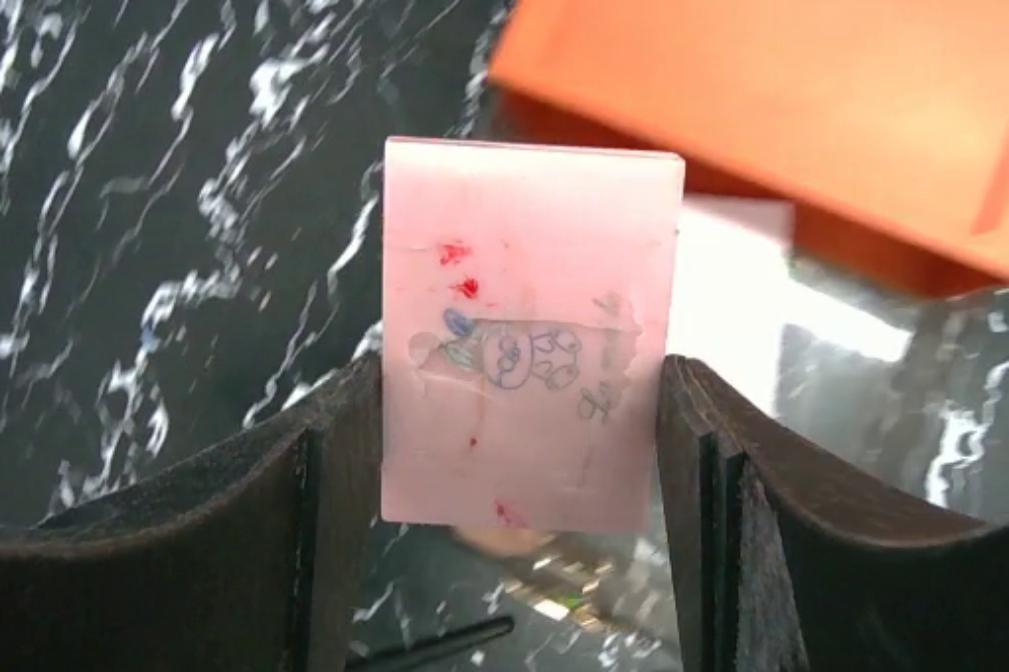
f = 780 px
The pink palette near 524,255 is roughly 5 cm across.
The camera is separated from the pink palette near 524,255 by 14 cm.
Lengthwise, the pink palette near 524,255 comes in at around 7 cm.
